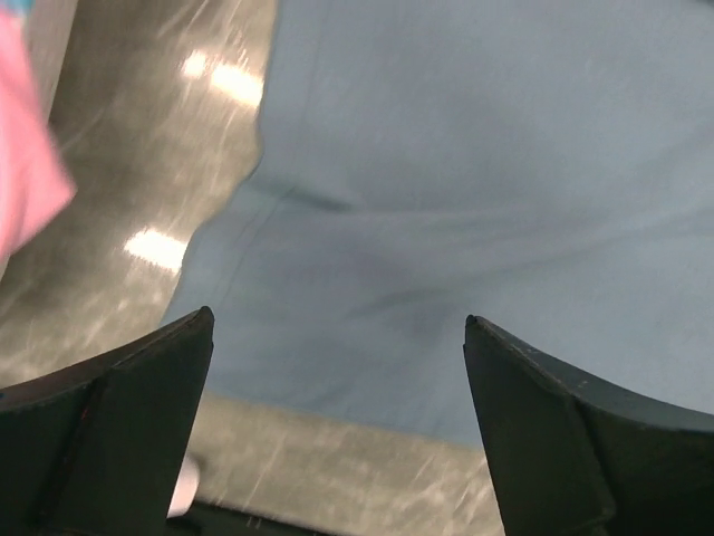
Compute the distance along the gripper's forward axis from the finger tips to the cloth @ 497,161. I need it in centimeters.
Something like 14.0 cm.

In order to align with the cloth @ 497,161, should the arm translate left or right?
I'm going with right.

